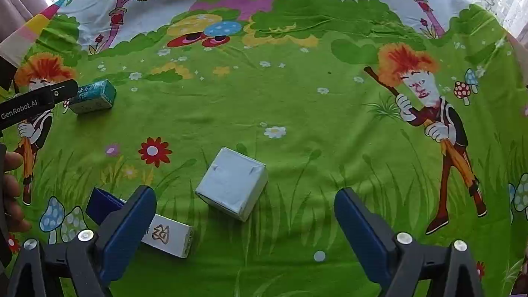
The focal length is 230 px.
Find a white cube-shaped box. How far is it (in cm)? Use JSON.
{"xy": [232, 184], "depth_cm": 16.9}
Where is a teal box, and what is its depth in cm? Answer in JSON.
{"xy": [95, 96], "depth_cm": 25.0}
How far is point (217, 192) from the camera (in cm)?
16.8
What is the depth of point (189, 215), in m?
0.19
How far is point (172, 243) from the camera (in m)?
0.17
